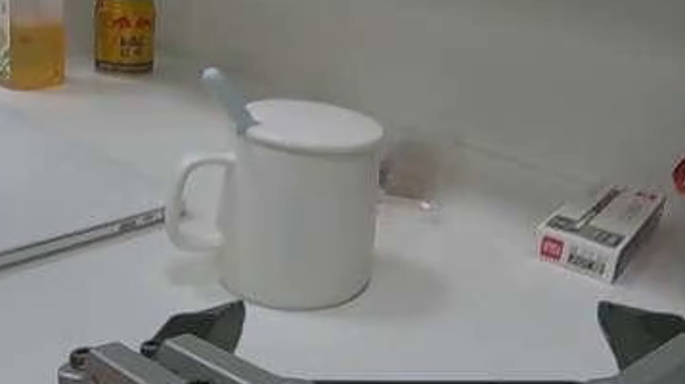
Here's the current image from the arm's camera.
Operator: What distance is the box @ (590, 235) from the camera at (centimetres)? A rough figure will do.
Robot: 50 centimetres.
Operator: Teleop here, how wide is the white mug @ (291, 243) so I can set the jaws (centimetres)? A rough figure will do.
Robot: 11 centimetres.
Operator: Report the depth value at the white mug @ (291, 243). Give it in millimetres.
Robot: 396 millimetres.
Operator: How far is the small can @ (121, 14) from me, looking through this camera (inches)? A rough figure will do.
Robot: 31 inches.
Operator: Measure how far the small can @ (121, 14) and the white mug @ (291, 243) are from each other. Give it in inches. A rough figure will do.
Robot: 20 inches.
